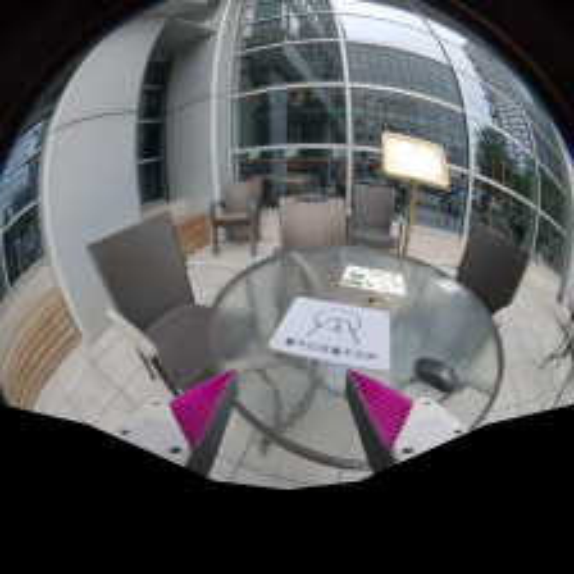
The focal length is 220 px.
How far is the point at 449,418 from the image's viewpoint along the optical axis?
2.65 inches

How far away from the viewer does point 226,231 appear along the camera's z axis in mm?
3389

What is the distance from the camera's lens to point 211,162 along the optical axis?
280.7cm

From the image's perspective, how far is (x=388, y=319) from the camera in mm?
546

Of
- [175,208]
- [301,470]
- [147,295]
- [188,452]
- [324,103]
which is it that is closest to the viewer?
[188,452]

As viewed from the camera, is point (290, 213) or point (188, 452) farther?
point (290, 213)

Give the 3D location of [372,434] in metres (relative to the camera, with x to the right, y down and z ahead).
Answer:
(0.039, 0.068, 0.081)

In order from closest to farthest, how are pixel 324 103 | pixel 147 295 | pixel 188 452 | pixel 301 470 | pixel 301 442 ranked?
pixel 188 452 → pixel 301 442 → pixel 301 470 → pixel 147 295 → pixel 324 103

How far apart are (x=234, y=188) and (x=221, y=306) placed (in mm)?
2878

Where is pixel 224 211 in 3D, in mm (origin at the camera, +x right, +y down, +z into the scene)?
(-954, -1129, 3164)

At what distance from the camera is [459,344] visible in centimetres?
43.6

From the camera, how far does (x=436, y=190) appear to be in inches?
98.78

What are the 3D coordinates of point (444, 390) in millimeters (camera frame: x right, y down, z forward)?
(317, 211, 328)

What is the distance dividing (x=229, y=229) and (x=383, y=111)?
296.1 cm

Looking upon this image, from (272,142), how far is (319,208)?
2.20 m

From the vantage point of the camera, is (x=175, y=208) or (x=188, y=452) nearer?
(x=188, y=452)

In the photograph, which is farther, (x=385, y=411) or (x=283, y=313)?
(x=283, y=313)

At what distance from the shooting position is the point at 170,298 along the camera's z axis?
112.9 cm

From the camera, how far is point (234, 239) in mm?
3532

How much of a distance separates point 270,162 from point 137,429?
3.73m

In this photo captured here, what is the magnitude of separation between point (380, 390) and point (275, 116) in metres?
3.75

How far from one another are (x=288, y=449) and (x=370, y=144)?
324.0 centimetres

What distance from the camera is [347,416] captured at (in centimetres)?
32.9
